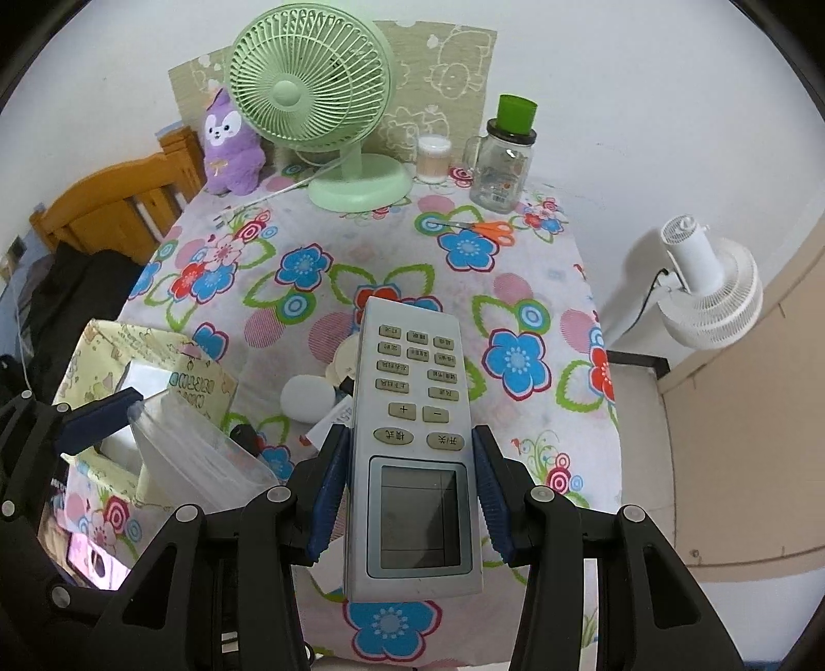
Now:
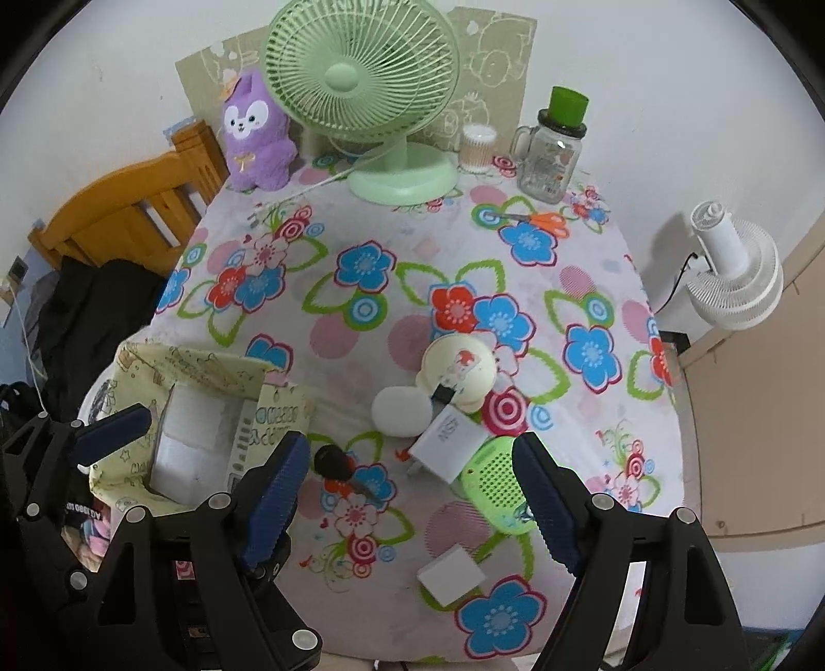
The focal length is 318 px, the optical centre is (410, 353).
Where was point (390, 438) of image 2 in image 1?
[295, 422]
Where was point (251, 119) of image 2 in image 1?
[226, 128]
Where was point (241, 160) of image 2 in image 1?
[216, 165]
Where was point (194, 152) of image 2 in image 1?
[179, 154]
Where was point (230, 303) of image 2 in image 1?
[187, 294]
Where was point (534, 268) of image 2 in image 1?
[467, 273]
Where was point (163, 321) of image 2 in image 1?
[132, 307]
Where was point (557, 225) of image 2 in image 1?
[503, 233]
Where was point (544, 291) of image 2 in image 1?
[473, 295]
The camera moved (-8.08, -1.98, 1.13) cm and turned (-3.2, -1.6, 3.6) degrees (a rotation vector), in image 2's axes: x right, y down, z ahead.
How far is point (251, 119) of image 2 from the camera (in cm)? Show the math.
In image 1: (226, 128)
Lens distortion: too large to triangulate
Estimated depth ~ 34.8 cm
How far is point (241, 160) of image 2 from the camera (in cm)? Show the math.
In image 1: (216, 165)
Lens distortion: too large to triangulate
Estimated depth ~ 39.6 cm
